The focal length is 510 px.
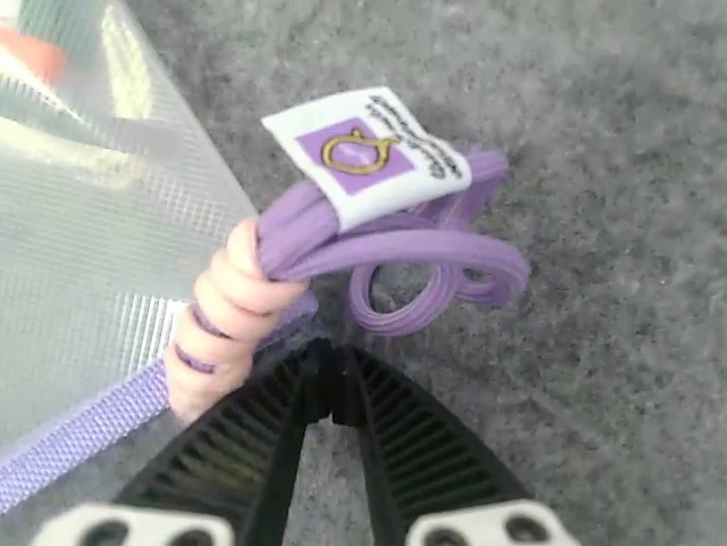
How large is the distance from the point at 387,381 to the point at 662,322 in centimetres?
8.1

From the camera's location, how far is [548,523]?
74 mm

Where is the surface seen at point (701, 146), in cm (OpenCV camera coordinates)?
(9.3, -3.6, 14.6)

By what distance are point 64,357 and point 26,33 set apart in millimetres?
95

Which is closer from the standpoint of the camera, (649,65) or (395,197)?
(395,197)

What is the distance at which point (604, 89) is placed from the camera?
0.148 metres

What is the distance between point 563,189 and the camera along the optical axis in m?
0.145

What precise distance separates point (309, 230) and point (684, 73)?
13.1 cm

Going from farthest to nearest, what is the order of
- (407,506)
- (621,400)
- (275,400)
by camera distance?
(621,400), (275,400), (407,506)

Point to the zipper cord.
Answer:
(385, 243)

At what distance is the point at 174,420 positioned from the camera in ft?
0.447

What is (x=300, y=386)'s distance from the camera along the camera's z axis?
11.1 centimetres

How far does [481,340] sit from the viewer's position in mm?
140

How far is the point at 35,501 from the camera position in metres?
0.132

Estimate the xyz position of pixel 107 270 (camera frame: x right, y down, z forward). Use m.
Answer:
(-0.073, -0.001, 0.141)

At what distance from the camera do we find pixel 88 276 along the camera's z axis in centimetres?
14.1

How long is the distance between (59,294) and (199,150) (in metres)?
0.054

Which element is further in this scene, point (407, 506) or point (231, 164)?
point (231, 164)
